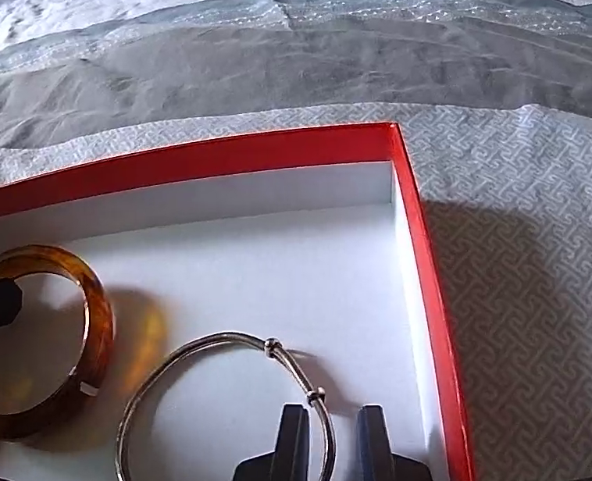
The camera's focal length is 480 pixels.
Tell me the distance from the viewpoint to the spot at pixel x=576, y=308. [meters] approx. 0.145 metres
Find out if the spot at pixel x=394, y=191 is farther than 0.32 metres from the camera nope
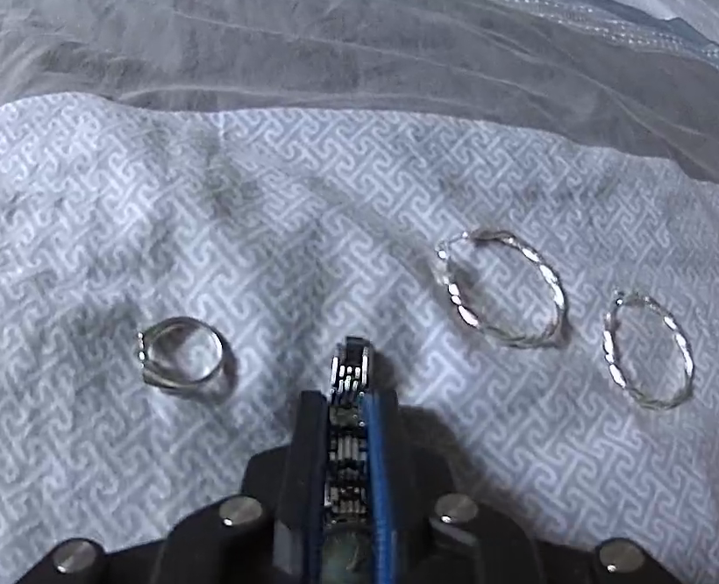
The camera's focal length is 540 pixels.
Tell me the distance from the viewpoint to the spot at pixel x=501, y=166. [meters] approx. 0.180 metres
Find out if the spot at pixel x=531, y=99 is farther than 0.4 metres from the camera nope
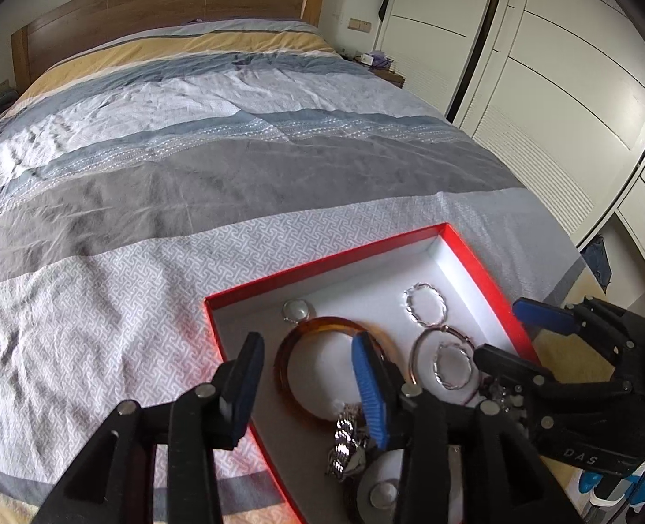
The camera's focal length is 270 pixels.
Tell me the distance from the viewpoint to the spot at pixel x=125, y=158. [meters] approx. 0.261 metres
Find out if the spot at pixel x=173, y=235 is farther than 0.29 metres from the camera nope
